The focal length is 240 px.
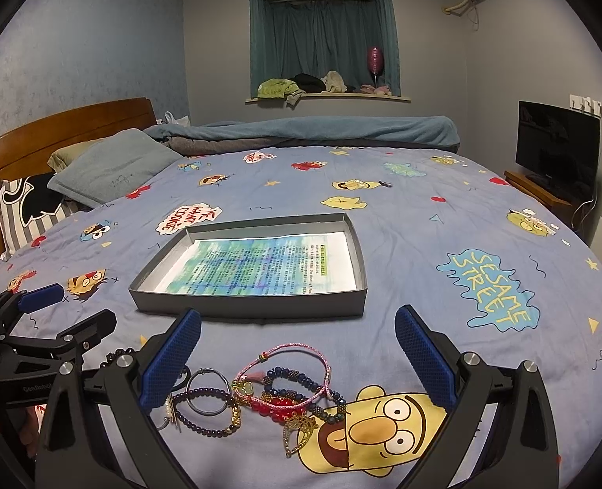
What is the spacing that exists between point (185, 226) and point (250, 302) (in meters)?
0.341

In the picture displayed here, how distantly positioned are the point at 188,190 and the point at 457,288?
0.770 meters

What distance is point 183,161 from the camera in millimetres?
1082

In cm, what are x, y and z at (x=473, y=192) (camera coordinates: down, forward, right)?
(-14.3, 53.2, 47.7)

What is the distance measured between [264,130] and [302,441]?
50.73 inches

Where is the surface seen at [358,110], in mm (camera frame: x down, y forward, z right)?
(-1295, 2038, 558)

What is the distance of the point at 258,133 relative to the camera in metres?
1.170

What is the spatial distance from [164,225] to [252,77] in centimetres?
214.9

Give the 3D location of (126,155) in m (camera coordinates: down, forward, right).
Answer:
(-0.431, 0.890, -0.847)

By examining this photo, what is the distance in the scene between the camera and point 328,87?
205.9 cm

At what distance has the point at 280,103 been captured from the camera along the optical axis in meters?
2.078

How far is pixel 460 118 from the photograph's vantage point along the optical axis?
1.852 m

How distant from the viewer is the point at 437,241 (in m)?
0.351

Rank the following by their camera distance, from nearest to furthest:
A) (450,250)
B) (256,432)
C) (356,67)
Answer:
(256,432), (450,250), (356,67)

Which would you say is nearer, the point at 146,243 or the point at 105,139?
the point at 146,243

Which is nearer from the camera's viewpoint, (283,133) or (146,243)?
(146,243)

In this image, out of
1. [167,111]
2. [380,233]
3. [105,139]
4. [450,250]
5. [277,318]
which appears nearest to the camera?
[277,318]

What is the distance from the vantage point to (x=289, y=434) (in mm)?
146

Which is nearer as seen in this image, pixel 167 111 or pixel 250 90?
pixel 167 111

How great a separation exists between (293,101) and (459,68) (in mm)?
1805

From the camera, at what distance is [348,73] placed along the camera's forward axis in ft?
7.489

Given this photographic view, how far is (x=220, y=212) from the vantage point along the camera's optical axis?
535 mm

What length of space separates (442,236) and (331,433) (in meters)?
0.345
